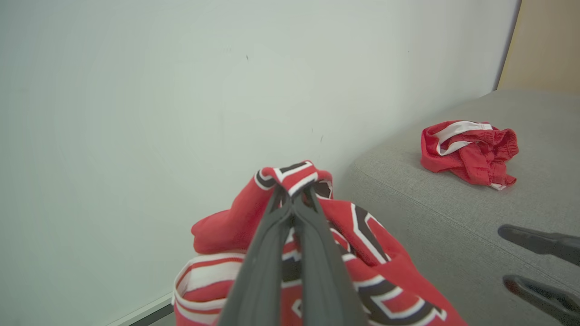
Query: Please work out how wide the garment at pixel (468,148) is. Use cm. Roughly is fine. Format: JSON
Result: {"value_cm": 11}
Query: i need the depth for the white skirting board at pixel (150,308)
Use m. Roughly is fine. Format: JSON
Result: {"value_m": 0.53}
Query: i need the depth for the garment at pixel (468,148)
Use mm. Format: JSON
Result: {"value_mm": 414}
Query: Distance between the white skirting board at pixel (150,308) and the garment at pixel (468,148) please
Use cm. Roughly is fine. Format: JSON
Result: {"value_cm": 82}
